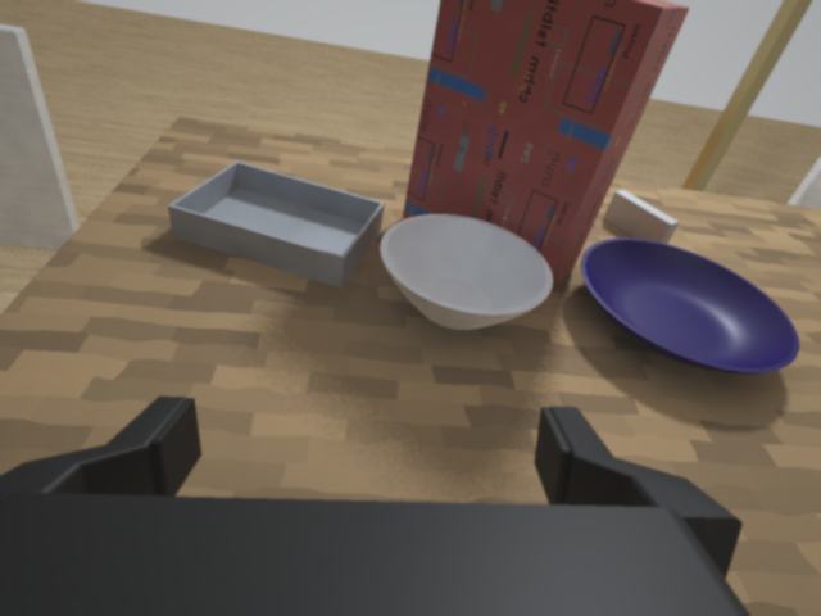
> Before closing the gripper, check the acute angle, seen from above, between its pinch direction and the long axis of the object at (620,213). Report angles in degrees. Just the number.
57
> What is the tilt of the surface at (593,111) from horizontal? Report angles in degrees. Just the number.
90
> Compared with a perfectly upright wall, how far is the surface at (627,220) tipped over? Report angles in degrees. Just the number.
0
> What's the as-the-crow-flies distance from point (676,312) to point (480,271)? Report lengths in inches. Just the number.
5
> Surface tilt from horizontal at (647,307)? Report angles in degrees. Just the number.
0
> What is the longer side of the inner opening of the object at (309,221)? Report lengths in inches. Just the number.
4
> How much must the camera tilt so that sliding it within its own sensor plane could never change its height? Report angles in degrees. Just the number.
52
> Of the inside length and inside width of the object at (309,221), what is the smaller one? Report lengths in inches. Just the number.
3
